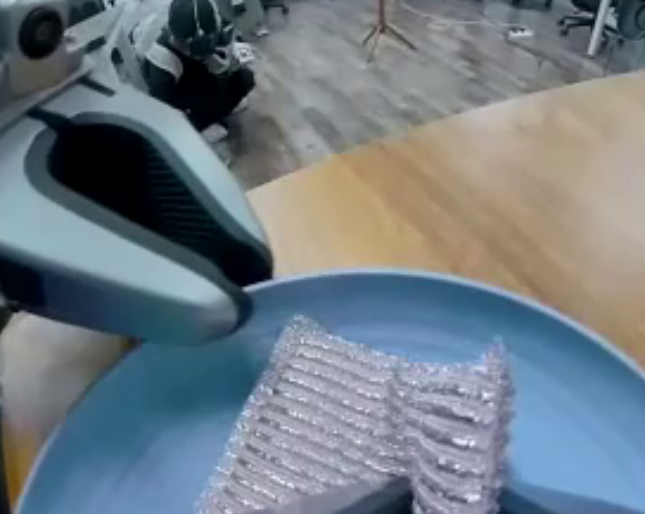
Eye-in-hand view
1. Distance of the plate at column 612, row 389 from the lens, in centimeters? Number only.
8.6
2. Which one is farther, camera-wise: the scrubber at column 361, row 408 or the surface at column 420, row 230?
surface at column 420, row 230
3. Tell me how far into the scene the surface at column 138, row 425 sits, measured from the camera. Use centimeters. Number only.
13.0
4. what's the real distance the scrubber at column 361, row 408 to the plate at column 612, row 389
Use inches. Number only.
3.5
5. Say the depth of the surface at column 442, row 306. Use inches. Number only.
4.9
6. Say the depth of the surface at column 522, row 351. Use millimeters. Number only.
110
